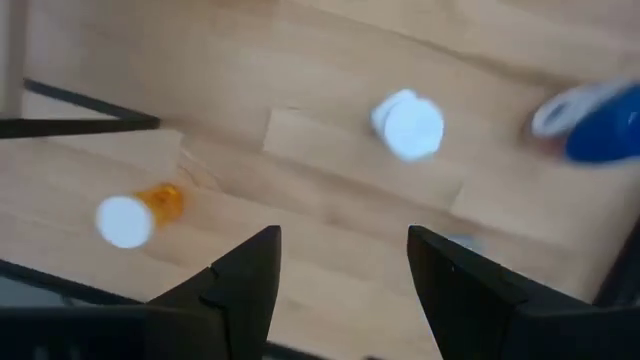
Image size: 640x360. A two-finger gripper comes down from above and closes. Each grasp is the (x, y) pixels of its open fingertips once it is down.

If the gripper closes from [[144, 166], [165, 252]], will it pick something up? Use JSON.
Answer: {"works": true}

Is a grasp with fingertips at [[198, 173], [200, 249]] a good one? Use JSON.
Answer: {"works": false, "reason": "misses"}

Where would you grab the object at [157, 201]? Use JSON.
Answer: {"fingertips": [[126, 179], [164, 243]]}

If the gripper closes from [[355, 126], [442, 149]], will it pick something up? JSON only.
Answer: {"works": true}

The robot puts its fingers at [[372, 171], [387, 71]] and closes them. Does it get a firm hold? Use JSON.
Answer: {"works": true}

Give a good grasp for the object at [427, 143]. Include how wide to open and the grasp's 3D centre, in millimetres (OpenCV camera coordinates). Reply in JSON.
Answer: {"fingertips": [[393, 166], [413, 85]], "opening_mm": 61, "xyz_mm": [64, -42, 243]}

